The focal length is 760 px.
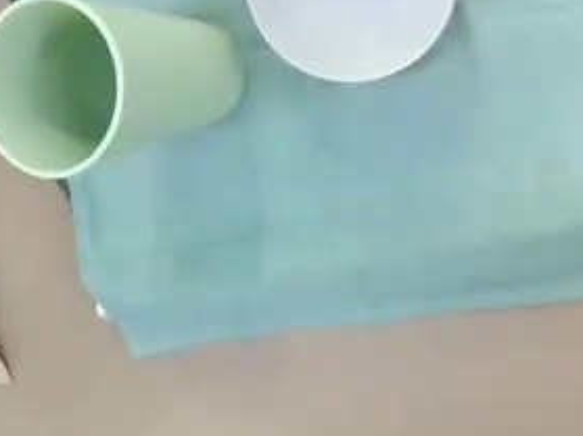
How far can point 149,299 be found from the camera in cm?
51.6

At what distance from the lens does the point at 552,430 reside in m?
0.46

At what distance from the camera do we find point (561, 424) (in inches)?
17.95

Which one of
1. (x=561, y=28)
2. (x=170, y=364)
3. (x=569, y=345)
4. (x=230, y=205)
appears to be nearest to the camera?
(x=561, y=28)

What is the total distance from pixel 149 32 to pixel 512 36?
200 mm

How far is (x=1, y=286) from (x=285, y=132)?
0.28 meters

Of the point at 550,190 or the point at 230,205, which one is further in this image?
the point at 230,205

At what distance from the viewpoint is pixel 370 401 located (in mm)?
500

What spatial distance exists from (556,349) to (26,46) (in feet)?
1.15

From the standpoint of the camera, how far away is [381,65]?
41.4 centimetres

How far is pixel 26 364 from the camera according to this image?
603 mm

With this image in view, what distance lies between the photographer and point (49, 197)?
55.8 centimetres

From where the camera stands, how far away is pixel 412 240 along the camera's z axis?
0.44 meters

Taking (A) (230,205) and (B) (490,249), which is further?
(A) (230,205)

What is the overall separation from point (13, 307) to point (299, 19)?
0.34 metres

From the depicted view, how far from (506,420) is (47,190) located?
36.8 cm

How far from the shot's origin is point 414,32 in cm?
43.1

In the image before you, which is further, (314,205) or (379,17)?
(314,205)

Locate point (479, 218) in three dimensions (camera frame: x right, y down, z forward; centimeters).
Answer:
(10.7, -0.2, 42.9)

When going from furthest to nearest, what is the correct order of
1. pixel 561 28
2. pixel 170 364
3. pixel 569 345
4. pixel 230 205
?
1. pixel 170 364
2. pixel 230 205
3. pixel 569 345
4. pixel 561 28

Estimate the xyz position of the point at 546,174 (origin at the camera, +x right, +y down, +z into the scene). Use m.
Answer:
(0.143, -0.028, 0.414)

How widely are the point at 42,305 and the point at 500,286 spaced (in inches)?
13.88

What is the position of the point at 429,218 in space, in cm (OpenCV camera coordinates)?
(8.0, -0.1, 44.2)
